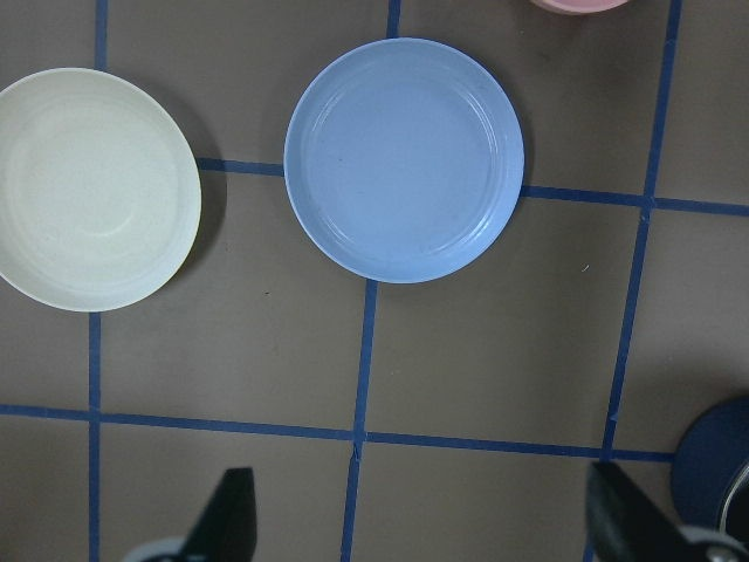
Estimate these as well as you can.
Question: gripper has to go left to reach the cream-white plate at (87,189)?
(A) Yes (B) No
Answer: A

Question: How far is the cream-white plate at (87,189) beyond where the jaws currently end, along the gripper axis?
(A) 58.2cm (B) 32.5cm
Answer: B

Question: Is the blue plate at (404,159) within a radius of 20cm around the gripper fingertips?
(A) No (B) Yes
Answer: A

